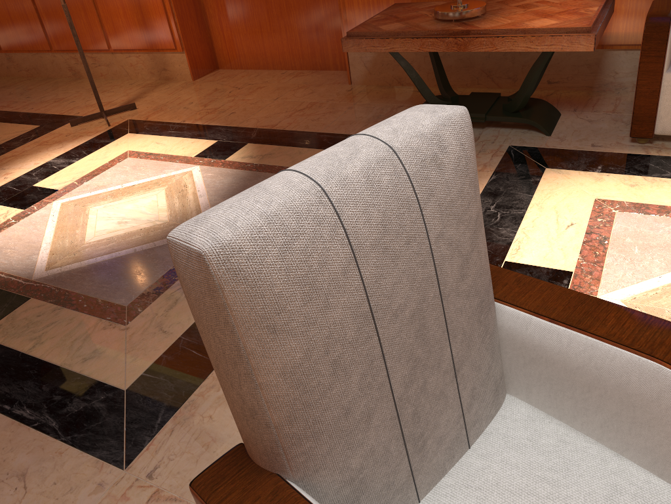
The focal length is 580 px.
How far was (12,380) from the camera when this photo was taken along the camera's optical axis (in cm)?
200

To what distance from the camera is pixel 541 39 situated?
2647mm

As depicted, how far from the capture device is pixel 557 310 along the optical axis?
1.06 metres

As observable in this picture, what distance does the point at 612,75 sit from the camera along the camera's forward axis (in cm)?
345

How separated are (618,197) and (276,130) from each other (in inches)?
81.1

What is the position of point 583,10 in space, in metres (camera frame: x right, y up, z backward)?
(1.20, 1.05, -2.80)

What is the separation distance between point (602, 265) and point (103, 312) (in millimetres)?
1881

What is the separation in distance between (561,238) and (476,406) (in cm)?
137

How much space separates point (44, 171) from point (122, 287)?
5.52ft

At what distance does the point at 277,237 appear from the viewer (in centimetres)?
74

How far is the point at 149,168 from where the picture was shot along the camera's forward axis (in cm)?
346

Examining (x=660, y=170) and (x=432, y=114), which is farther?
(x=660, y=170)

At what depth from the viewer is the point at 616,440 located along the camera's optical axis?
104cm

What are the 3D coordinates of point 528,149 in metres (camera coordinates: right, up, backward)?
(0.99, 0.41, -2.97)

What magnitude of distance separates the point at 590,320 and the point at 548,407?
0.22m

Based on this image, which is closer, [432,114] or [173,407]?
[432,114]

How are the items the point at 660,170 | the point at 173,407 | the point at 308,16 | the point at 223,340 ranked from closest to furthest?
1. the point at 223,340
2. the point at 173,407
3. the point at 660,170
4. the point at 308,16

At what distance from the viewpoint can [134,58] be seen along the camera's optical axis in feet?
17.0

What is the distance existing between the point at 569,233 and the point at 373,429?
1.66m

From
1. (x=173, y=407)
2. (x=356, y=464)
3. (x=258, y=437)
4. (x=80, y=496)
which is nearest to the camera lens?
(x=258, y=437)

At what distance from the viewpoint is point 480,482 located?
1.01 meters

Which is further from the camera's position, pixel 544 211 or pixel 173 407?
pixel 544 211

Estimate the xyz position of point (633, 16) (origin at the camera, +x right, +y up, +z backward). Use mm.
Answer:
(1640, 1169, -3197)
